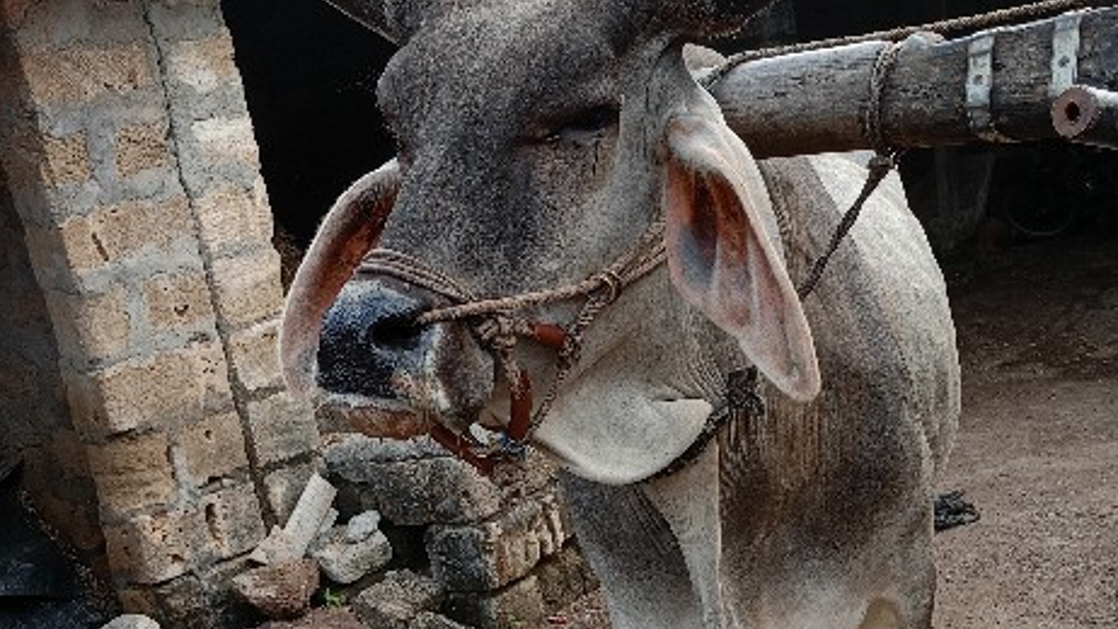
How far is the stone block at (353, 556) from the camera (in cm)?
522.3
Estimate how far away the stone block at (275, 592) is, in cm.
496.1
